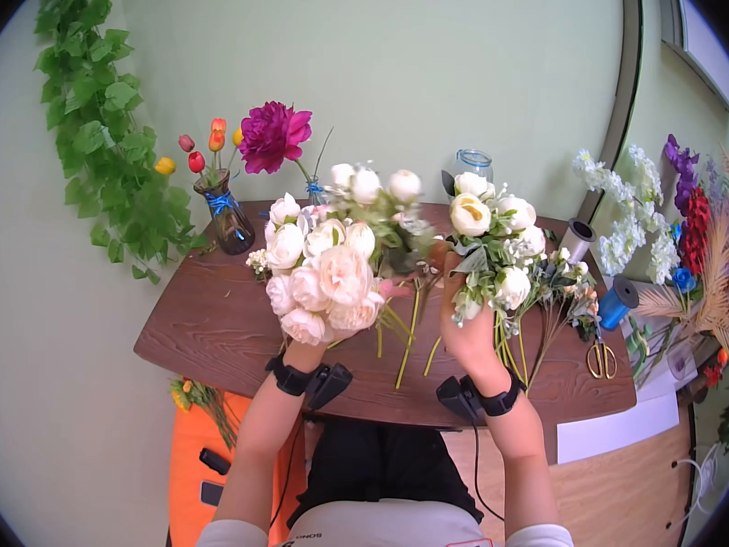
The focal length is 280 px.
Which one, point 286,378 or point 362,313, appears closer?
point 362,313

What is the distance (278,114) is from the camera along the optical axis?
420 mm

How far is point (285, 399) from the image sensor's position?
299 millimetres

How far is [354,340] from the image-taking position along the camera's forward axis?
0.499 metres

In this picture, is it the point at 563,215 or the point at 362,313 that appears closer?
the point at 362,313

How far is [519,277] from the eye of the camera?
0.166 meters

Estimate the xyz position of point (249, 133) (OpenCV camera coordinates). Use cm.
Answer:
(-21.3, -26.2, 44.2)

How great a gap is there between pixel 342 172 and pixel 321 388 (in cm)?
24.7

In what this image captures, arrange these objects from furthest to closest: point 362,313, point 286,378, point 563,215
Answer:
point 563,215
point 286,378
point 362,313

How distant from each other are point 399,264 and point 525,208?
0.142 metres

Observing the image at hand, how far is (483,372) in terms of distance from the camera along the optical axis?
0.792 ft

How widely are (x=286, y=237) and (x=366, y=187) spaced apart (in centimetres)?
7.0

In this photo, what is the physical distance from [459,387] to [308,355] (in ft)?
0.579

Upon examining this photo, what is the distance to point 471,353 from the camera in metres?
0.233

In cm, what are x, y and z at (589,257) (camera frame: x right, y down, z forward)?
(67.3, -4.9, 63.5)

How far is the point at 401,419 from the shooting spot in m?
0.408

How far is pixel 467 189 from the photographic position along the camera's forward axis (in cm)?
18.9

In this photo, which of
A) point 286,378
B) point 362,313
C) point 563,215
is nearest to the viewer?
point 362,313

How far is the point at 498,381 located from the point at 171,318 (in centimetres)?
68.5

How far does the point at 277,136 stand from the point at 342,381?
40.4 cm

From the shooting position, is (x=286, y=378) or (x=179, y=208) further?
(x=179, y=208)

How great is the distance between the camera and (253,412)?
292mm

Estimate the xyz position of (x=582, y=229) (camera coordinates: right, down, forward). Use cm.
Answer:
(56.4, -11.2, 55.2)
